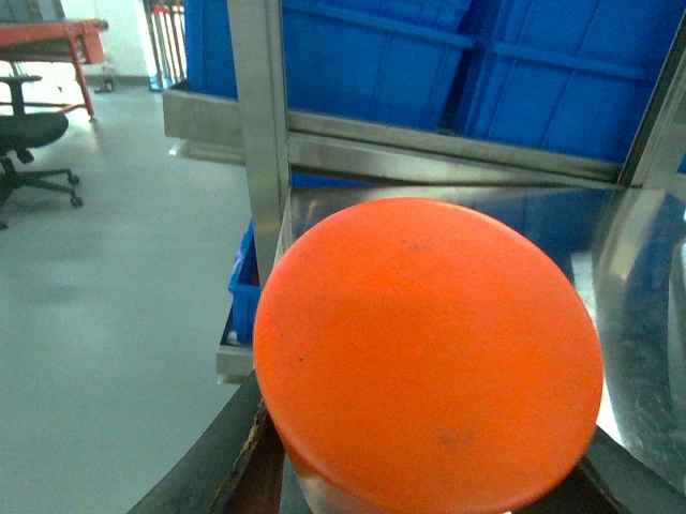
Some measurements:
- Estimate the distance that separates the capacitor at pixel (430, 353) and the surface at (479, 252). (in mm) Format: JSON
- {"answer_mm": 17}
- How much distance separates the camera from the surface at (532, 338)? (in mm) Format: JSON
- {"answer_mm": 62}
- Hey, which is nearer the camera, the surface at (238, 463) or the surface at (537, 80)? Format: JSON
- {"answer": "surface at (238, 463)"}
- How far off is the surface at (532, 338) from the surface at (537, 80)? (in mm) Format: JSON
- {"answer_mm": 759}
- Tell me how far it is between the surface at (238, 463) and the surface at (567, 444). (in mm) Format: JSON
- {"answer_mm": 47}
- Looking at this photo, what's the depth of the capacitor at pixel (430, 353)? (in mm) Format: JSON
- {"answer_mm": 61}
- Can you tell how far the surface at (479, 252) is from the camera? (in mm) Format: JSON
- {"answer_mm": 65}
